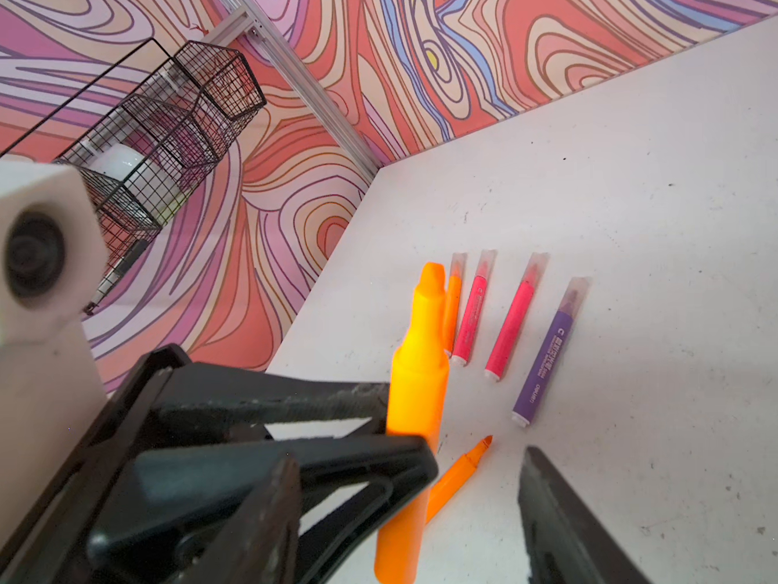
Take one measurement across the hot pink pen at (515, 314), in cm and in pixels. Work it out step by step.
True size ≈ 13.9 cm
Opposite edges: (491, 379), (539, 253)
Size in pixels = √((539 - 491)² + (379 - 253)²) = 135 px
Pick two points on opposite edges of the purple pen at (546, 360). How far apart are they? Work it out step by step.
True size ≈ 14.0 cm
Opposite edges: (518, 423), (584, 277)
Size in pixels = √((584 - 518)² + (423 - 277)²) = 160 px
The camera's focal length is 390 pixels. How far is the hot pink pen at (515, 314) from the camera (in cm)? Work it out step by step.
Depth = focal length · true size / size in pixels = 390 · 13.9 / 135 = 40.2 cm
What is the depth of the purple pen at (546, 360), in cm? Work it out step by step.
Depth = focal length · true size / size in pixels = 390 · 14.0 / 160 = 34.1 cm
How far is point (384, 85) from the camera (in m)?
0.76
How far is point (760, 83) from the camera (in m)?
0.39
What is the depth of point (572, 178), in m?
0.48
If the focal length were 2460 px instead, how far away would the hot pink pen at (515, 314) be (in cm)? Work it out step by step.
Depth = focal length · true size / size in pixels = 2460 · 13.9 / 135 = 253.3 cm
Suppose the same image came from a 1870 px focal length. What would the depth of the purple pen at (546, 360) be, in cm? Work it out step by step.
Depth = focal length · true size / size in pixels = 1870 · 14.0 / 160 = 163.6 cm
